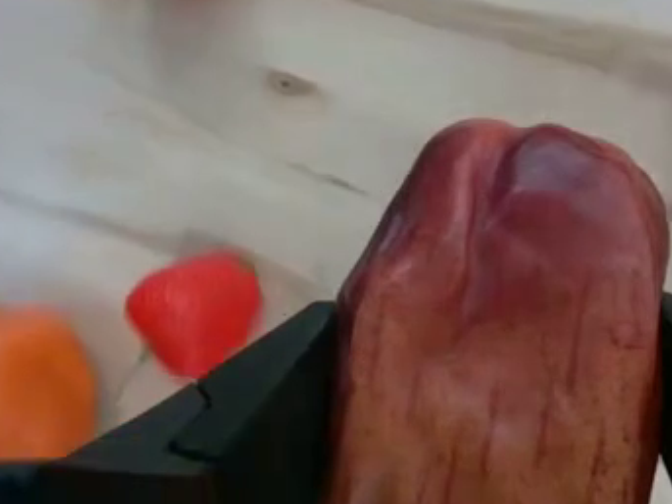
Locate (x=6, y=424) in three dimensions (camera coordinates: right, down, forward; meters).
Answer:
(-0.096, 0.051, 0.209)

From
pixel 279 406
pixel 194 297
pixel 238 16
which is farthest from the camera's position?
pixel 238 16

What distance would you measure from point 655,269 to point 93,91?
224 millimetres

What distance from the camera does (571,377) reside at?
81mm

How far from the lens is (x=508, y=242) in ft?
0.285

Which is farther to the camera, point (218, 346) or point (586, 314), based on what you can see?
point (218, 346)

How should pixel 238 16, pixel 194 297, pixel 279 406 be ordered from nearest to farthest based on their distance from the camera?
1. pixel 279 406
2. pixel 194 297
3. pixel 238 16

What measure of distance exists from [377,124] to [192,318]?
0.090 metres

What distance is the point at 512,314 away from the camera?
85 mm

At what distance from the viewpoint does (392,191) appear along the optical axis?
0.742ft

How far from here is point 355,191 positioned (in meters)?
0.230

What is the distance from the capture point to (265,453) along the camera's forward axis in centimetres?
7.1

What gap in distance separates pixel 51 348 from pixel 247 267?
0.216 ft

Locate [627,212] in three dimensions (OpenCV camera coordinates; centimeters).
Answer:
(4.1, -0.5, 8.5)

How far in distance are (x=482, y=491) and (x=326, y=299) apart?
0.505 feet

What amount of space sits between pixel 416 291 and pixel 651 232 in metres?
0.035

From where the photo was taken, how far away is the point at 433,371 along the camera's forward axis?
3.41 inches

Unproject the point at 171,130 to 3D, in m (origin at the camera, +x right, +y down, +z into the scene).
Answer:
(-0.059, -0.045, 0.246)

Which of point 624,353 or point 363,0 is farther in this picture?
point 363,0

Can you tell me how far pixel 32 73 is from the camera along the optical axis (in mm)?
258

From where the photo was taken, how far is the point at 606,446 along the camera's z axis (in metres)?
0.080

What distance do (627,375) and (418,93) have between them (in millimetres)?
159

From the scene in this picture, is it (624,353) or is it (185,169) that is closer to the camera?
(624,353)
